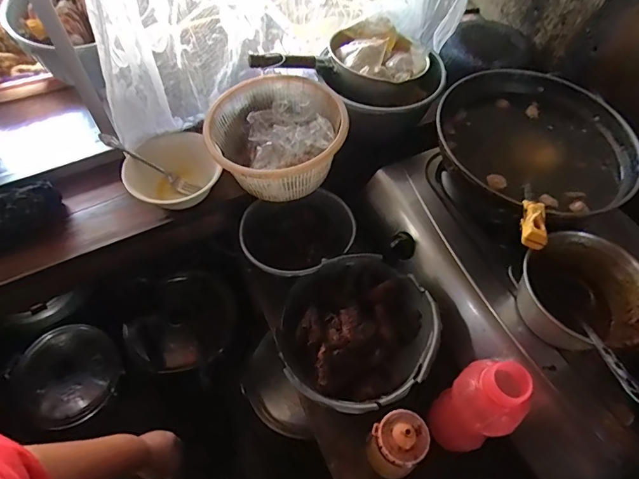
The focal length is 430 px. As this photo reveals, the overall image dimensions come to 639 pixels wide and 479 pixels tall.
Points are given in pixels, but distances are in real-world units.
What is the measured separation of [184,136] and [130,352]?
2.371ft

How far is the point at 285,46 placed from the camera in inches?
28.35

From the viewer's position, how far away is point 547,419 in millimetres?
650

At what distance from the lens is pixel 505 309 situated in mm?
644

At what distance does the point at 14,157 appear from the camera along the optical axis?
80.7 centimetres

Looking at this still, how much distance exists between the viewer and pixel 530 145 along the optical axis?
27.44 inches

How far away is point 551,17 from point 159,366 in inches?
48.93

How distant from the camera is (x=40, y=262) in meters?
0.653

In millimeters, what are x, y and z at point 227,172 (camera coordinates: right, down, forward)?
(-146, -106, 675)

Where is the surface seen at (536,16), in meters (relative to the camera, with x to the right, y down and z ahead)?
(0.461, -0.473, 0.908)

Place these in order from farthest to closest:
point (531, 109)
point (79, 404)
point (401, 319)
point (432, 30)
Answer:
point (79, 404) → point (432, 30) → point (531, 109) → point (401, 319)

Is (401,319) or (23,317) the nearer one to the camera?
(401,319)

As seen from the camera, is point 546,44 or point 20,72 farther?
point 546,44

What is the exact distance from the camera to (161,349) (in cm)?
116.5

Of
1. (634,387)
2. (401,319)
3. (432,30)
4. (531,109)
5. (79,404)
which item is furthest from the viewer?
(79,404)

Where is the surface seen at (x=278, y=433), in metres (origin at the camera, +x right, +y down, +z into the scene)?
(-0.106, 0.501, 1.105)

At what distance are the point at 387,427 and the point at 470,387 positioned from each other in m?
0.112

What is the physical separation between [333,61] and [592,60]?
49.4cm

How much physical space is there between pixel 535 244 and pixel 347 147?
365 mm

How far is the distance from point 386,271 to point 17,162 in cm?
72.2

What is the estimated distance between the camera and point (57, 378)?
114.6 cm

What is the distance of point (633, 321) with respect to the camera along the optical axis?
55.4 centimetres

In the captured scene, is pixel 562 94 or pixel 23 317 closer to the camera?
pixel 562 94
